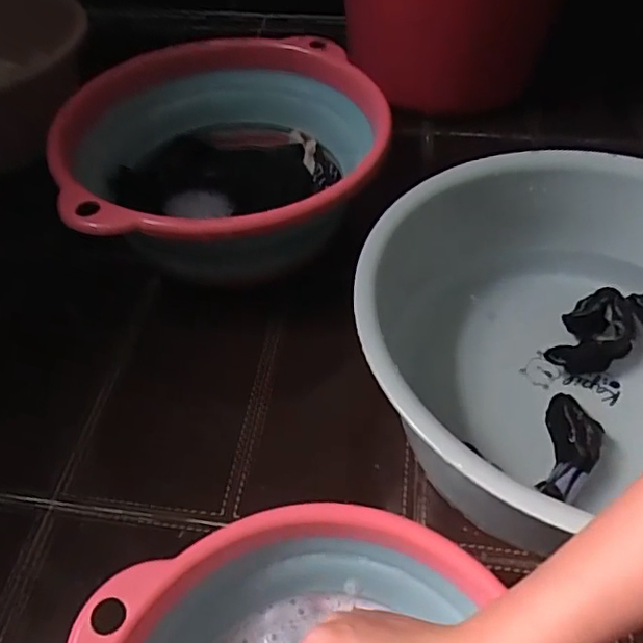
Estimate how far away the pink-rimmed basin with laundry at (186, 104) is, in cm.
67.7
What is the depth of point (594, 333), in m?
0.555
